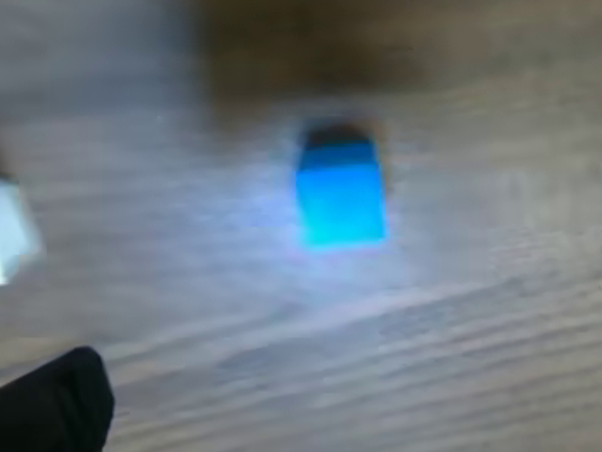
* **the blue cube located at [339, 194] camera range:** 17.0 cm
* **true width of the blue cube located at [339, 194]:** 2.6 cm
